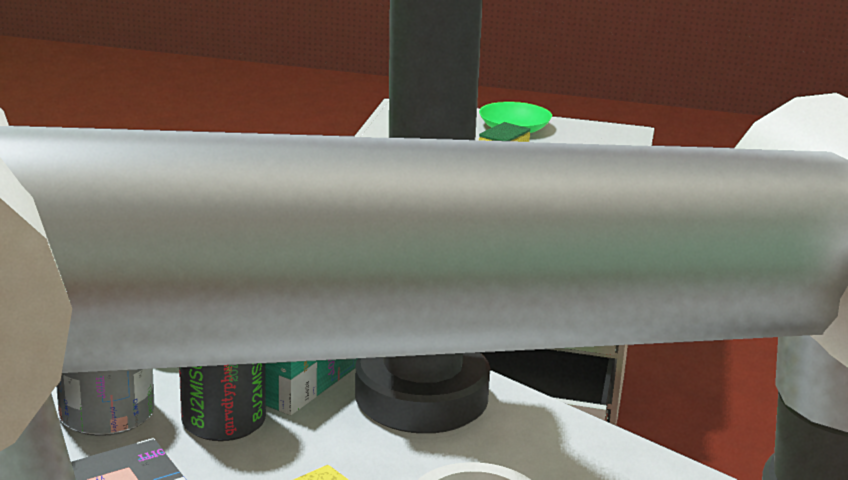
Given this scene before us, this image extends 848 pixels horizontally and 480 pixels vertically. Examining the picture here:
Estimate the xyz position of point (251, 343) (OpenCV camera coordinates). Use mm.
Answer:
(-52, 31, 395)

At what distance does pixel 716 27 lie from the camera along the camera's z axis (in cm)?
417.1

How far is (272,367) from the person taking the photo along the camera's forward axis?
1030mm

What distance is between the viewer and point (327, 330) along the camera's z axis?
403mm

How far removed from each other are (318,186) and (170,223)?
4.8 cm

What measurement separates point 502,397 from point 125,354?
0.72 meters

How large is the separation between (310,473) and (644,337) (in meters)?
0.49

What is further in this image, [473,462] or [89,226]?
[473,462]

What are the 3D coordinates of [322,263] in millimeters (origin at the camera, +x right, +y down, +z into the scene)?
(-31, 7, 392)

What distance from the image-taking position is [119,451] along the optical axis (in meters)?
0.92

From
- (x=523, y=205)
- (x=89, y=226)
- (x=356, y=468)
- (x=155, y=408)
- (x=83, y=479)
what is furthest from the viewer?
(x=155, y=408)

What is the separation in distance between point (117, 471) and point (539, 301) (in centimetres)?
54.8

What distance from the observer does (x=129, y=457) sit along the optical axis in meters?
0.91

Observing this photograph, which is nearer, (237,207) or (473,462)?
(237,207)

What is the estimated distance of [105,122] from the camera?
12.893 feet

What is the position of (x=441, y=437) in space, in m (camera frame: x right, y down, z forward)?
(0.014, 0.155, 1.018)

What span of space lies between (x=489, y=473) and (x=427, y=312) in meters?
0.54

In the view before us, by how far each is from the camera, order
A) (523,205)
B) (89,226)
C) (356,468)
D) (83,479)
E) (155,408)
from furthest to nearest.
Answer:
(155,408) → (356,468) → (83,479) → (523,205) → (89,226)

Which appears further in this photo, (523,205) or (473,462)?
(473,462)

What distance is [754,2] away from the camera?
4.12 meters

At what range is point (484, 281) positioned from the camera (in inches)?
16.43

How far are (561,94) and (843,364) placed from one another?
389.1 cm

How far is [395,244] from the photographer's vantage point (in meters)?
0.40
